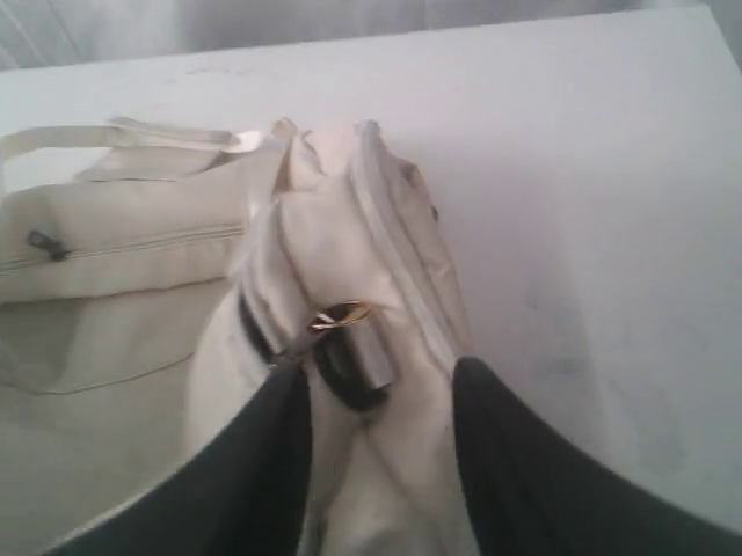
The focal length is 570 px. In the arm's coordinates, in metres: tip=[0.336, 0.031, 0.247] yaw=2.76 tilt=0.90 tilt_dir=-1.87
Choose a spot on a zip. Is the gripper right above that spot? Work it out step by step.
Zip: pixel (227, 231)
Going straight down, the gripper lands at: (398, 493)
Error right in the image ≈ -0.122 m
Error up in the image ≈ 0.190 m
Image right, in the arm's axes = (cos(yaw), sin(yaw)) = (cos(2.76), sin(2.76)) = (-0.928, 0.372)
Image up, in the arm's axes = (-sin(yaw), cos(yaw)) = (-0.372, -0.928)
Move = error right · image right + error up · image up = -0.122 · (-0.928, 0.372) + 0.190 · (-0.372, -0.928) = (0.043, -0.222) m
Goal = tip + move = (0.336, 0.031) + (0.043, -0.222) = (0.379, -0.191) m
Distance to move = √(0.043² + (-0.222)²) = 0.226 m
Lined up (within 0.02 m)? 0.226 ≥ 0.02, so no
